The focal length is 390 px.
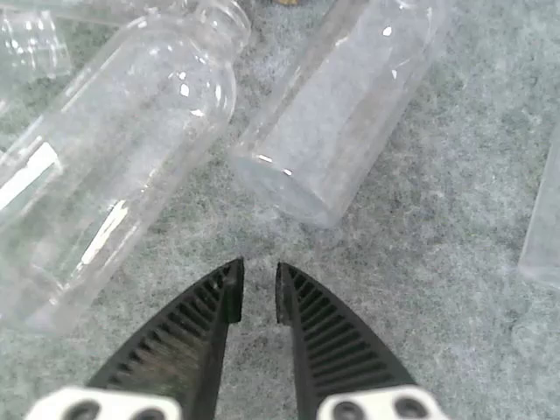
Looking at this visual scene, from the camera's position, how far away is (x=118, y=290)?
13.2 cm

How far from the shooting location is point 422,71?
16.1cm

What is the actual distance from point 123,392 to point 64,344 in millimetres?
65

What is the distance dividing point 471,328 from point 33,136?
0.172 meters

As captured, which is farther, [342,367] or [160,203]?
[160,203]

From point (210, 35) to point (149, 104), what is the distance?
0.114ft

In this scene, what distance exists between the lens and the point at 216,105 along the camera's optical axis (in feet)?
0.476

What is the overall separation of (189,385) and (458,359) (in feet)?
0.361

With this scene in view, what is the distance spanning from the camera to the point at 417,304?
0.149 metres

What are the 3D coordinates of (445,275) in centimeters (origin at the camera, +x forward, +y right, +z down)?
(15.3, 6.1, 2.5)

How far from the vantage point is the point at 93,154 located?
0.439 feet

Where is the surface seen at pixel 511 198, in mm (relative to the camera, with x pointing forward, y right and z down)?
(162, 91, -5)

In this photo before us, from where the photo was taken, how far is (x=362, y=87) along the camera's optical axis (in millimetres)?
156

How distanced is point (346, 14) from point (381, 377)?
5.35 inches

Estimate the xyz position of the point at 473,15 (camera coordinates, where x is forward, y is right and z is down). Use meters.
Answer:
(0.170, 0.080, -0.084)

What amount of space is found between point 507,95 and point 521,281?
0.077m

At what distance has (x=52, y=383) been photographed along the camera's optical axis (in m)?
0.125

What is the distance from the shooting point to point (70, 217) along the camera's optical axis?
0.131 metres

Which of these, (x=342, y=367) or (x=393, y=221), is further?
(x=393, y=221)

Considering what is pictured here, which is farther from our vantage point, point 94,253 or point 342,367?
point 94,253

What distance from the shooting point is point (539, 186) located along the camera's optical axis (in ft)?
0.542
